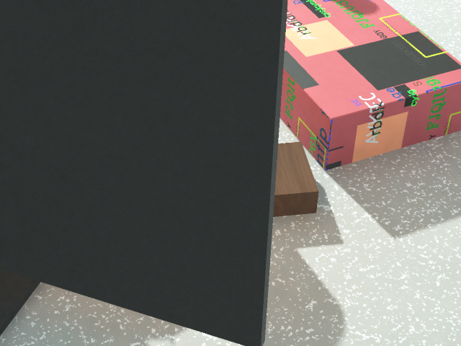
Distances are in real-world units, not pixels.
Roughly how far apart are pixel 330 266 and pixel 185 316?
0.182m

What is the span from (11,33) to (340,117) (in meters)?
0.354

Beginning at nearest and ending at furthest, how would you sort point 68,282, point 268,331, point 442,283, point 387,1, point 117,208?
point 117,208
point 68,282
point 268,331
point 442,283
point 387,1

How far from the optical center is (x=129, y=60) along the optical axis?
38.0 centimetres

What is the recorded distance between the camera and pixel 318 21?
31.89 inches

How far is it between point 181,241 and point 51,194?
0.081 meters

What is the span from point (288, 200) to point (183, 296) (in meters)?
0.211

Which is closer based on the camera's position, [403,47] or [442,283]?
[442,283]

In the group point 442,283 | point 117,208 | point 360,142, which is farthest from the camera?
point 360,142

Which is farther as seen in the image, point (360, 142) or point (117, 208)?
point (360, 142)

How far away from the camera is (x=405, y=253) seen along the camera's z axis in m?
0.644

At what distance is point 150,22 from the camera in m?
0.362

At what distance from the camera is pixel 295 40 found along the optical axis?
78.0 centimetres

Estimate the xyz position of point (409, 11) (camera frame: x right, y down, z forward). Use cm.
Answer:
(21.0, -19.0, 94.8)

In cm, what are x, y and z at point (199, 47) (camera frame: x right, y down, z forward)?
(-1.4, -5.6, 36.1)

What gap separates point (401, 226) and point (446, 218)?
4.1 centimetres

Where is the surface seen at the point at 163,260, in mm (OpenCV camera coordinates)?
(-38, 50, 461)

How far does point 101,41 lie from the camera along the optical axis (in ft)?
1.243

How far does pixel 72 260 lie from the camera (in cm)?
49.2

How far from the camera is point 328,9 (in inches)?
32.62

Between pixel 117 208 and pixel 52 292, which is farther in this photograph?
pixel 52 292

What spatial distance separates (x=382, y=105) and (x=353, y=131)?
0.109 feet

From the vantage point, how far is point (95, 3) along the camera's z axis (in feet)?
1.203
